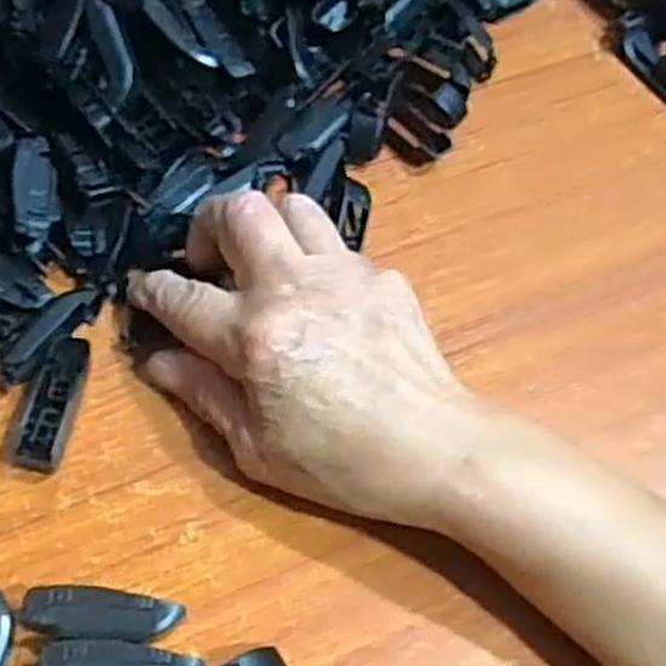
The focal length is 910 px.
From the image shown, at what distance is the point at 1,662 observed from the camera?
0.297m

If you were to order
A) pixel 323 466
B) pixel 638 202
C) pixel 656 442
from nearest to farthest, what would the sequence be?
pixel 323 466, pixel 656 442, pixel 638 202

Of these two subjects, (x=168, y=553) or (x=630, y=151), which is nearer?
(x=168, y=553)

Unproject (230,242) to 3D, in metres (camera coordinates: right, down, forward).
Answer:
(-0.039, -0.034, 0.349)

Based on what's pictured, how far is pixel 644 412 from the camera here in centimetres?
39.2

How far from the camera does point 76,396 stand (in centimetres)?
34.8

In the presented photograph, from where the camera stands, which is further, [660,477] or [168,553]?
[660,477]

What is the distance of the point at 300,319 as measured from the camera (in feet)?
1.056

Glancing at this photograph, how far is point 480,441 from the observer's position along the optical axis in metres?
0.322

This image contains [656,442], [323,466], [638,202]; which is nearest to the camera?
[323,466]

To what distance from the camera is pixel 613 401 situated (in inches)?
15.48

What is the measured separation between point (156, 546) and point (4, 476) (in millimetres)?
66

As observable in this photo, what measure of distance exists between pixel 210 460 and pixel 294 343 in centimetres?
7.0

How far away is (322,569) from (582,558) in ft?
0.309

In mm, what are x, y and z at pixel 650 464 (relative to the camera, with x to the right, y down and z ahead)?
(130, 54, 380)

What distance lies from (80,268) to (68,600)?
0.477 ft

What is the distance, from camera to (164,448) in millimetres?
358

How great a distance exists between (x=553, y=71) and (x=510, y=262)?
125 mm

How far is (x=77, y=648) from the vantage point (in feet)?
0.974

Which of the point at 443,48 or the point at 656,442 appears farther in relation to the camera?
the point at 443,48

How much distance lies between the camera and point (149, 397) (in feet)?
1.212

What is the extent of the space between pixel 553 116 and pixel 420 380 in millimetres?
209

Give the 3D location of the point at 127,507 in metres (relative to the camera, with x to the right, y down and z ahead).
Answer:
(-0.079, 0.067, 0.342)
